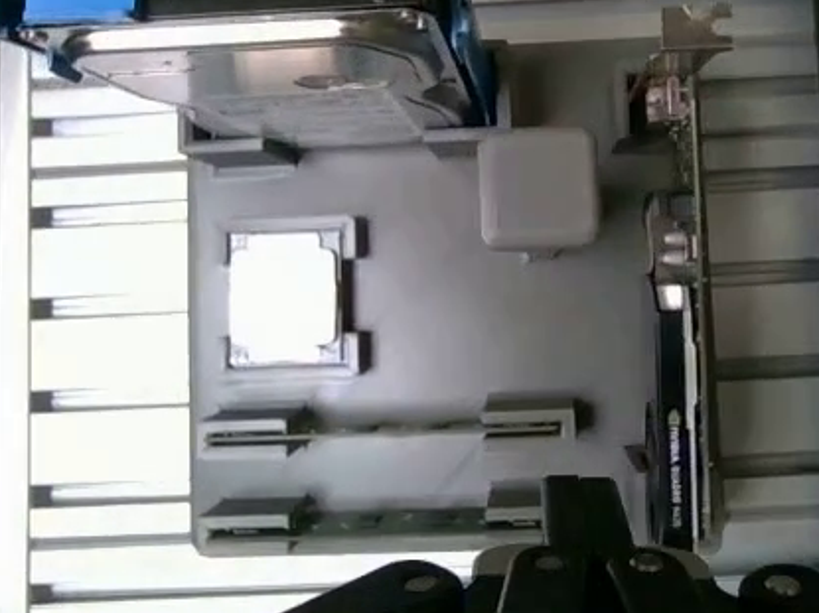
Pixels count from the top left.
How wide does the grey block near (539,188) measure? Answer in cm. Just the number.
2.9
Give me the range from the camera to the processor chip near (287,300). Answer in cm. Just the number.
30.9
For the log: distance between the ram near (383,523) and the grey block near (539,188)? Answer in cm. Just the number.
18.7
